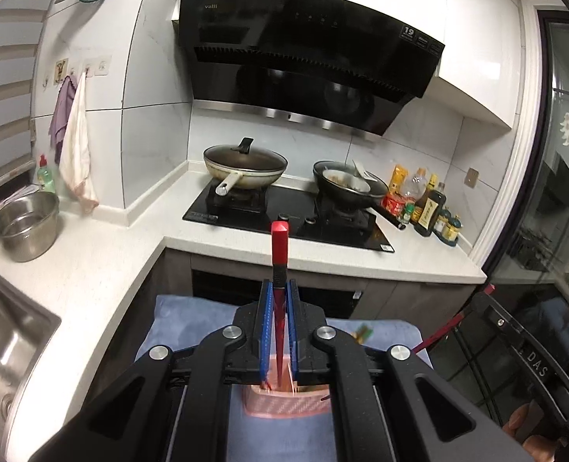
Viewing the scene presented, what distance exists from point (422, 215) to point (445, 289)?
14.66 inches

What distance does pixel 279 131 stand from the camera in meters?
1.060

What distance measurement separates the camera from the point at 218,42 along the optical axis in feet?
1.911

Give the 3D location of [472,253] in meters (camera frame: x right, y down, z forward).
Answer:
(0.919, 0.118, 0.903)

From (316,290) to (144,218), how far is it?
61.9 cm

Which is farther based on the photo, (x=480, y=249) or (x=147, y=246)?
(x=480, y=249)

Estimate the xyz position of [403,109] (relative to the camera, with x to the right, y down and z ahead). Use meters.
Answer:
(0.607, -0.609, 0.996)

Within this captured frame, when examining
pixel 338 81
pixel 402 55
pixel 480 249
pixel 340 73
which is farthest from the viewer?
pixel 480 249

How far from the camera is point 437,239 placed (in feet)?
3.354

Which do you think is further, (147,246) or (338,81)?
(338,81)

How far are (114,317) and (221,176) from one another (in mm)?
561

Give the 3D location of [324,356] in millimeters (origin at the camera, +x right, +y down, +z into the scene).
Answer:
(14, 42, 72)

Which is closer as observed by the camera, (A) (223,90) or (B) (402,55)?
(B) (402,55)

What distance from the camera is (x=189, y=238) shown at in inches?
25.98

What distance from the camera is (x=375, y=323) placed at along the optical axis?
59.3cm

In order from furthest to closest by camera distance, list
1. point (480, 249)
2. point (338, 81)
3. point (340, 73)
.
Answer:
point (480, 249) → point (338, 81) → point (340, 73)

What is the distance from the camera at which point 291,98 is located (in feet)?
2.904

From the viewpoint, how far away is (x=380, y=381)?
66 mm

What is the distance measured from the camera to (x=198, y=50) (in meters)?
0.644

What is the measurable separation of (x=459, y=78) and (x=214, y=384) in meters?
1.019

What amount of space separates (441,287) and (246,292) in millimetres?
776

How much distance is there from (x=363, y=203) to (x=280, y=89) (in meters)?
0.562

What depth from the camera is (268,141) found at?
3.553ft
